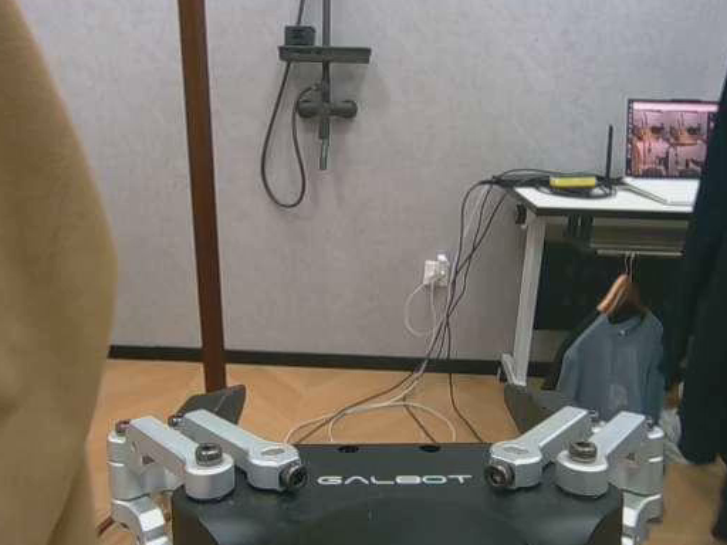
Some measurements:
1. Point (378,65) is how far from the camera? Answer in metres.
Roughly 1.747 m.
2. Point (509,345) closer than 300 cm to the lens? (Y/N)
Y.
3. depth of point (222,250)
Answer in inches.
Roughly 76.1 in.
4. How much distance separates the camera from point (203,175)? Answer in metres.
Roughly 1.087 m.
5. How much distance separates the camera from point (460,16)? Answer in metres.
Roughly 1.696 m.
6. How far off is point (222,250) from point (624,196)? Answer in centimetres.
Roughly 126.8 cm.
